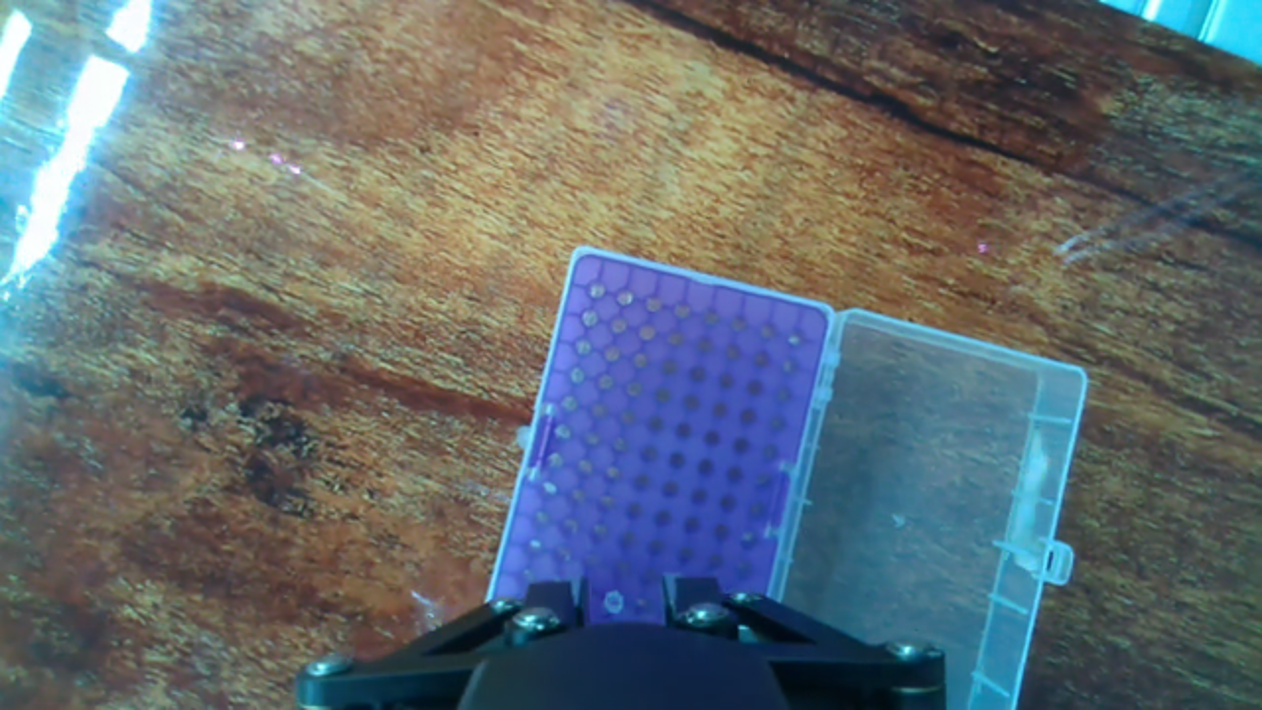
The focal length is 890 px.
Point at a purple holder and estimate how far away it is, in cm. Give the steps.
Pixel: (677, 393)
Opposite edges: (536, 420), (788, 483)
Apparent size = √((788 - 536)² + (483 - 420)²) = 260 px
Actual size ≈ 7.8 cm
Distance from the camera = focal length × actual size / apparent size = 890 × 7.8 / 260 = 26.7 cm
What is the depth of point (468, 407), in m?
0.316
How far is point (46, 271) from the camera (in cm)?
31.9
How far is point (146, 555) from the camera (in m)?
0.314
